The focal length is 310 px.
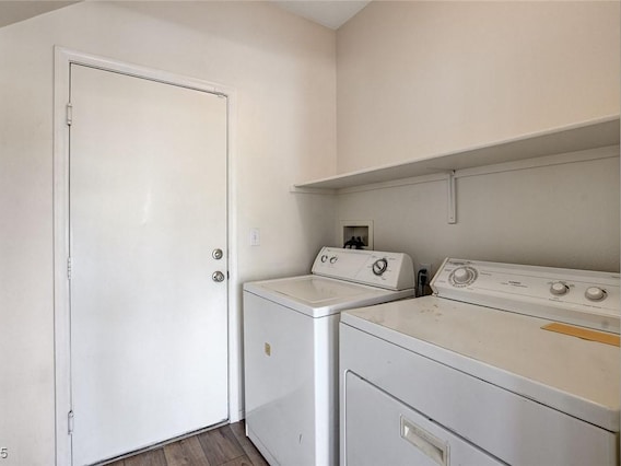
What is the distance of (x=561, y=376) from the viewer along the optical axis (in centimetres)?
70

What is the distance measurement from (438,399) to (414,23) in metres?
1.94

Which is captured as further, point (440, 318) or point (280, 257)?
point (280, 257)

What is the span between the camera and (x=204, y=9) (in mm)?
1798

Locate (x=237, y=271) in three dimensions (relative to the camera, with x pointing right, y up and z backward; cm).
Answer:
(-46, -24, -191)

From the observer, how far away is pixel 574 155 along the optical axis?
1.25 meters

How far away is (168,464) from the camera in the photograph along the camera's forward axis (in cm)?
156

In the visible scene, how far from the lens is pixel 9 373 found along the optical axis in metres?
1.32

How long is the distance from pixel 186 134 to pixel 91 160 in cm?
50

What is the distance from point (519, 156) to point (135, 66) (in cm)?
192

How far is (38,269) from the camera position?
1374 millimetres

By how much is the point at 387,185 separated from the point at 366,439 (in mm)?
1379

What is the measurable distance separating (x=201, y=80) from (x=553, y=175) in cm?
183

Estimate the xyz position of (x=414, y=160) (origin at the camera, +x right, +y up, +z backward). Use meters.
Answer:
(0.46, 0.33, -1.40)

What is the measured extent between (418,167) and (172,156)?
1.33 m

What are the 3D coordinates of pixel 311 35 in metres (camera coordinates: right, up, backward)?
(0.00, 1.44, -2.24)

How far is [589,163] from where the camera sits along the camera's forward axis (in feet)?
4.01

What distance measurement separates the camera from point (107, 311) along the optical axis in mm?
1532

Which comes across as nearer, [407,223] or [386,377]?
[386,377]

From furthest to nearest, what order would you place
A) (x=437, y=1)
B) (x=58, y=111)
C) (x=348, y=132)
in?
1. (x=348, y=132)
2. (x=437, y=1)
3. (x=58, y=111)

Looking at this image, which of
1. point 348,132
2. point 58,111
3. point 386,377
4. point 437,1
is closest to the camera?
point 386,377

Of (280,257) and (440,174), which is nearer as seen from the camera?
(440,174)

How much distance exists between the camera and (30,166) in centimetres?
135
